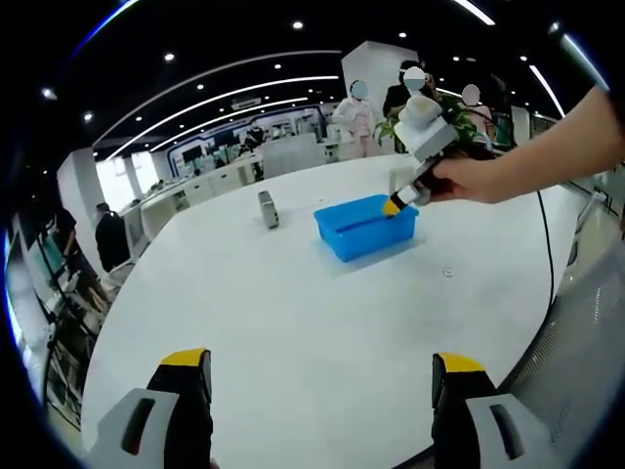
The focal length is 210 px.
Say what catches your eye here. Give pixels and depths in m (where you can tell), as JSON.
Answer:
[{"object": "container", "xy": [366, 227]}, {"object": "small washer", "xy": [448, 271], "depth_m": 0.277}]

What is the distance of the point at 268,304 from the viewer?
286mm

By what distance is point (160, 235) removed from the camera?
66.5 centimetres

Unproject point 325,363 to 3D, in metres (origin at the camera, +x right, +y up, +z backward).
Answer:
(0.002, -0.118, -0.199)

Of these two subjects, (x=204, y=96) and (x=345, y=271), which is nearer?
(x=345, y=271)

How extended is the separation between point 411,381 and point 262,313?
0.210 meters

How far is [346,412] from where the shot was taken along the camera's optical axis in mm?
150

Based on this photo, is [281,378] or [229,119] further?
[229,119]

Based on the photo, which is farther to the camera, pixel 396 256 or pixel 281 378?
pixel 396 256

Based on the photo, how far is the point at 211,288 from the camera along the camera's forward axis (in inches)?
13.13

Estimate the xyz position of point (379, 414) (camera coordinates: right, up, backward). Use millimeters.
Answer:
(51, -148, -142)

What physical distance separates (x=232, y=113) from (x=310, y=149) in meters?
4.314

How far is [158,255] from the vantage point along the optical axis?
1.668 ft

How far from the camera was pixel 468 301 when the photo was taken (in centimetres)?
22.4

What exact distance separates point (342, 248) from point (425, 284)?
0.138 metres

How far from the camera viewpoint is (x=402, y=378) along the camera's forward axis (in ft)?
0.551

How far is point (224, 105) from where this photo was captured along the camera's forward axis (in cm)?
374.6

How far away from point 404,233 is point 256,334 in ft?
0.973
